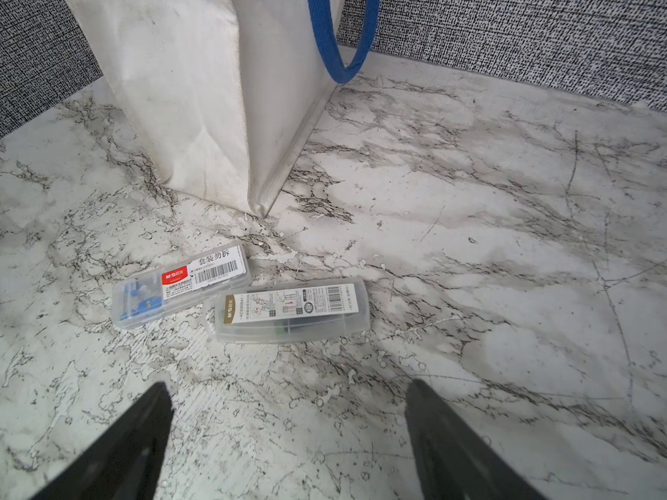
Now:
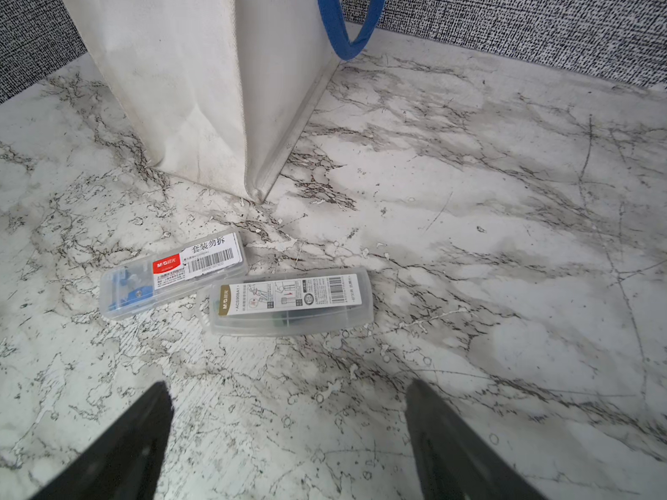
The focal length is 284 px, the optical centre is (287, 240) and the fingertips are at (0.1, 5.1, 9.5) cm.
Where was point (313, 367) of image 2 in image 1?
[313, 373]
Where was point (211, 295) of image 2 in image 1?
[216, 305]
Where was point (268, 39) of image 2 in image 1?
[269, 69]
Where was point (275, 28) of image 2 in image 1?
[275, 59]
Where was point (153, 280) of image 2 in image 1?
[162, 291]
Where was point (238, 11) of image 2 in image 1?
[242, 48]
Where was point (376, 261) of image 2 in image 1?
[373, 271]
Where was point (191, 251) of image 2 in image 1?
[198, 263]
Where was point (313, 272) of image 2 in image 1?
[313, 282]
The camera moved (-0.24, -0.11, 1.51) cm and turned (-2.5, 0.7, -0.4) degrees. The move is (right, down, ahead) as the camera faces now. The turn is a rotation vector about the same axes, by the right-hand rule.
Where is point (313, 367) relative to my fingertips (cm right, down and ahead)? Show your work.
Match in image 1: (313, 373)
Lens distortion: small
Without the rotation = (313, 373) rotated by (2.5, -0.7, 0.4) degrees = (308, 358)
Shift in y = 358 - 367 = -9 px, too small to triangulate
Depth by eye: about 21.3 cm
Right of the camera: about 2.0 cm
Down from the camera: about 8.9 cm
Offset = (right, down, depth) - fingertips = (2.0, 8.9, 21.3) - (0.1, 5.1, 9.5) = (1.9, 3.8, 11.8) cm
Would closing now pinch that exact spot? no
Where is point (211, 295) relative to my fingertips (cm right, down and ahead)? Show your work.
Match in image 1: (216, 305)
Lens distortion: small
Without the rotation = (216, 305) rotated by (2.5, -0.7, 0.4) degrees = (213, 292)
Shift in y = 292 - 295 = -3 px, too small to triangulate
Depth by eye: about 22.9 cm
Right of the camera: about -6.1 cm
Down from the camera: about 4.2 cm
Offset = (right, down, depth) - fingertips = (-6.1, 4.2, 22.9) - (0.1, 5.1, 9.5) = (-6.2, -0.9, 13.4) cm
Would closing now pinch that exact spot? no
